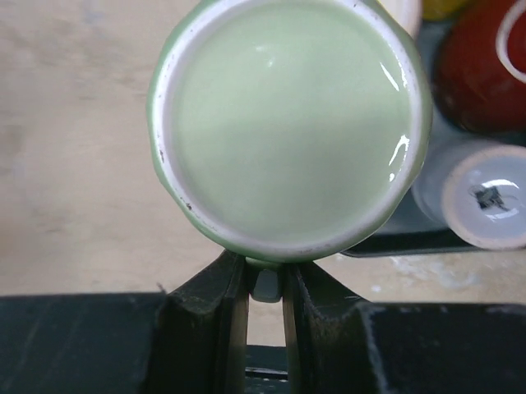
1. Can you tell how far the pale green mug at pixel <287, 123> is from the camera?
8.7 cm
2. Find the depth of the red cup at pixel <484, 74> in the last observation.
21.4 cm
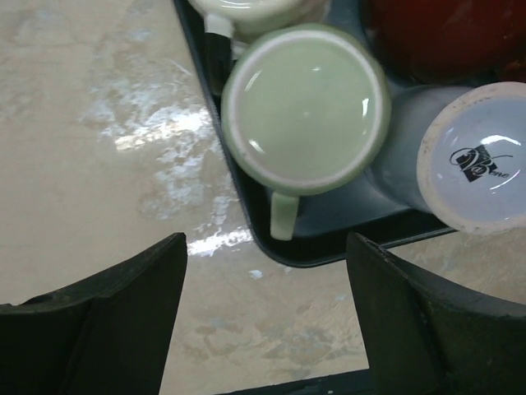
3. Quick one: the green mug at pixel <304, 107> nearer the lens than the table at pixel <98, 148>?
yes
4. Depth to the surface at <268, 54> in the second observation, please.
14.6 cm
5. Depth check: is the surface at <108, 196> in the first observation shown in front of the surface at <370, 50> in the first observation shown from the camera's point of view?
no
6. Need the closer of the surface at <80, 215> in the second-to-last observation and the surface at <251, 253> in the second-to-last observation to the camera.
the surface at <251, 253> in the second-to-last observation
